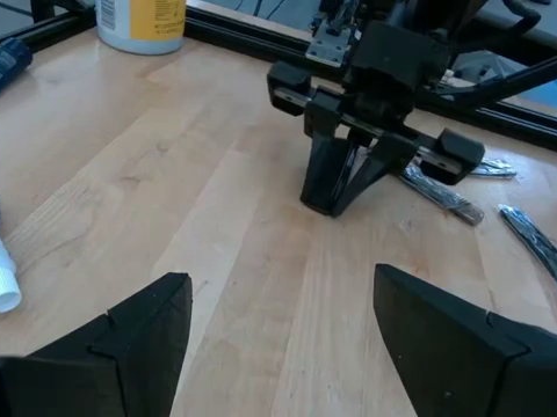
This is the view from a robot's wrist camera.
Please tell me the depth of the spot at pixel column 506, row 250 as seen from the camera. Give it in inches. Estimated at 13.4 inches.
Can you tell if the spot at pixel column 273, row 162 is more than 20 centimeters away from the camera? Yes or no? yes
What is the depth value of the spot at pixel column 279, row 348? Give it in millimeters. About 217 millimeters from the camera.
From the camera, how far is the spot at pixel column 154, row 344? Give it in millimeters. It's about 73 millimeters away.
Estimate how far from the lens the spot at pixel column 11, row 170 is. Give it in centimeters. Estimated at 26.4 centimeters.
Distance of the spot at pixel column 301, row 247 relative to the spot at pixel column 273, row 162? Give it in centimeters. Around 10.4 centimeters.
